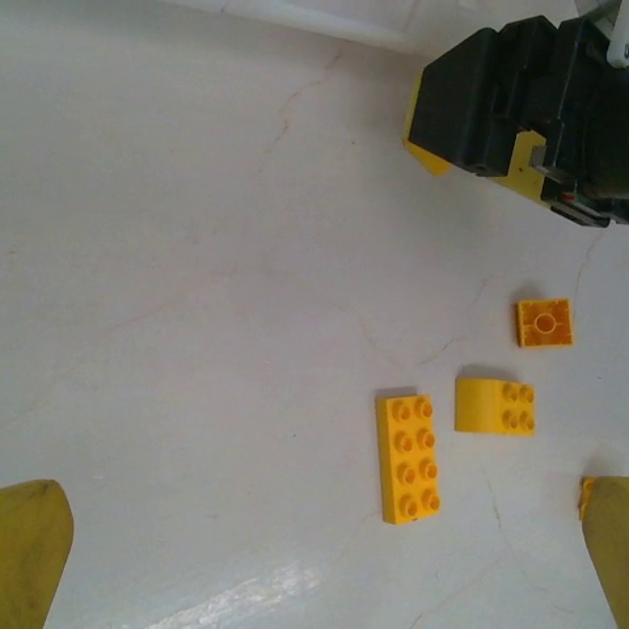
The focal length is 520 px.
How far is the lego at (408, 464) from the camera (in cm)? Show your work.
Physical size ≈ 6.2 cm
Edges: (404, 398), (412, 521)
Apparent size = √((412 - 404)² + (521 - 398)²) = 123 px
Distance from the camera = focal length × physical size / apparent size = 520 × 6.2 / 123 = 26.2 cm
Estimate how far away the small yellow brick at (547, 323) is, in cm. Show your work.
Physical size ≈ 3.4 cm
Edges: (516, 323), (571, 323)
Apparent size = 571 - 516 = 55 px
Distance from the camera = focal length × physical size / apparent size = 520 × 3.4 / 55 = 32.1 cm
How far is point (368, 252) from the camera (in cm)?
28.5
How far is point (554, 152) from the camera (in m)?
0.208
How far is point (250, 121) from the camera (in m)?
0.253
